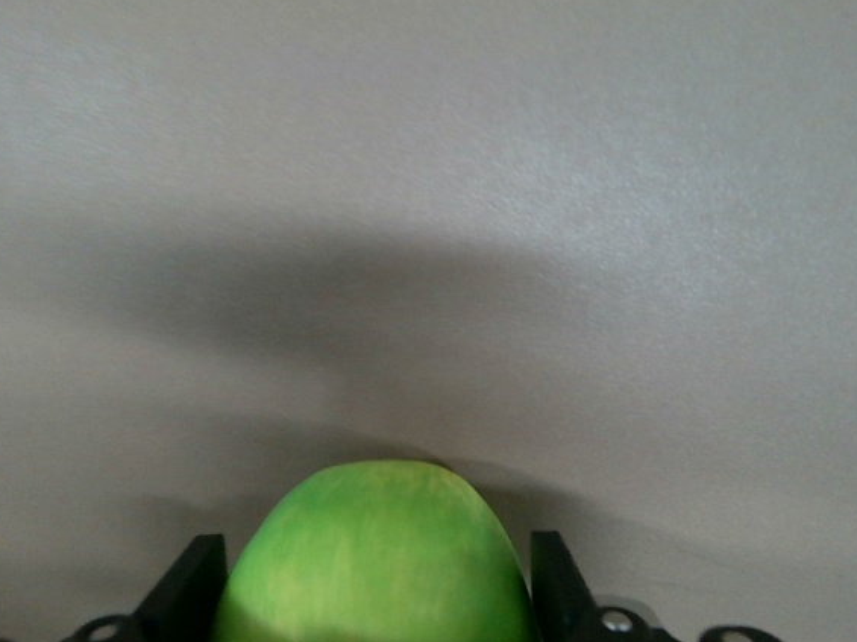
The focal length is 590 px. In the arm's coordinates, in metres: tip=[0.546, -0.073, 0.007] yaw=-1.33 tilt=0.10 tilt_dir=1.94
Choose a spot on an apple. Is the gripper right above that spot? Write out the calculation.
Apple: at (378, 585)
Spot straight below the gripper: (381, 541)
Gap right in the picture ≈ 0.008 m
Gap up in the picture ≈ 0.017 m, after correcting for the viewing angle (in raw pixels, the point is below the landing spot)
Picture right, in the arm's axes = (cos(yaw), sin(yaw)) = (cos(-1.33), sin(-1.33)) = (0.238, -0.971)
Picture up, in the arm's axes = (-sin(yaw), cos(yaw)) = (0.971, 0.238)
Move = gap right * picture right + gap up * picture up = 0.008 * (0.238, -0.971) + 0.017 * (0.971, 0.238) = (0.018, -0.004) m
New position = tip + move = (0.546, -0.073) + (0.018, -0.004) = (0.564, -0.077) m
Length of the move = sqrt(0.018^2 + (-0.004)^2) = 0.018 m
Lined up (within 0.02 m)? 0.018 < 0.02, so yes
